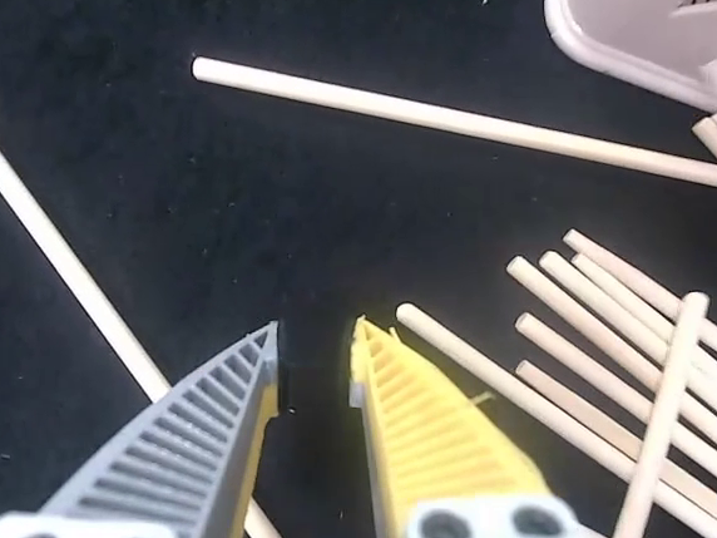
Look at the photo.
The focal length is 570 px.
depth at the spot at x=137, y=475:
84 mm.
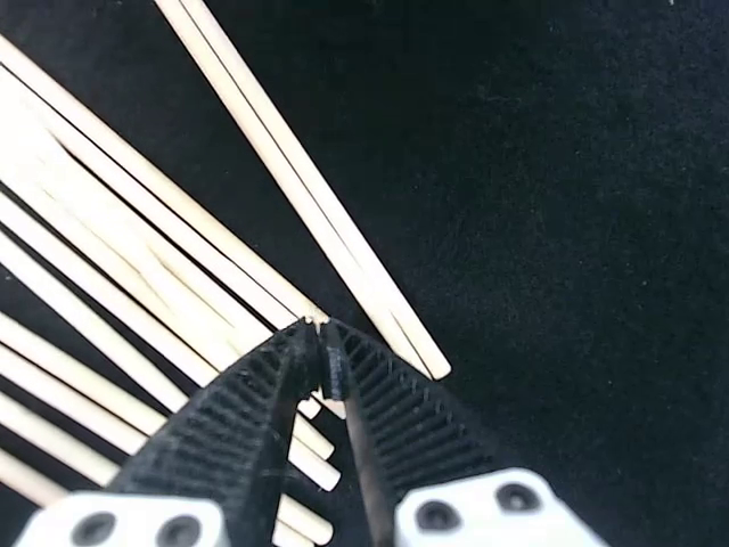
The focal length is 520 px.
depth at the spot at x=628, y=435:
152 mm.
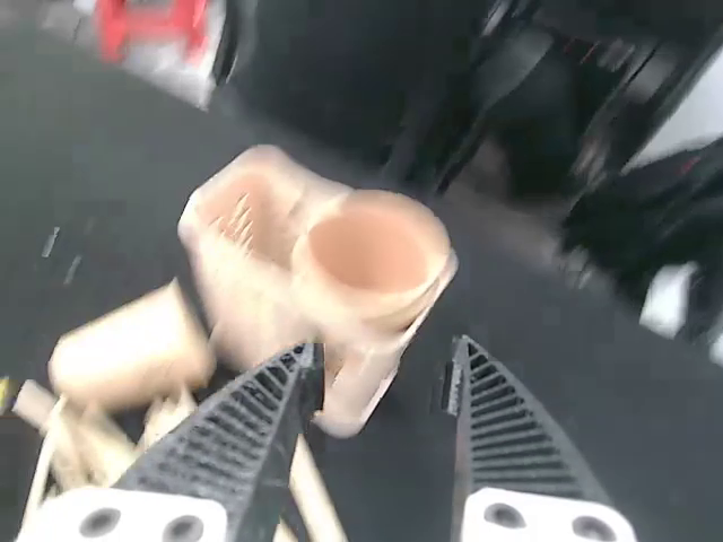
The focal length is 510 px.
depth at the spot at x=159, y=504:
76 mm.
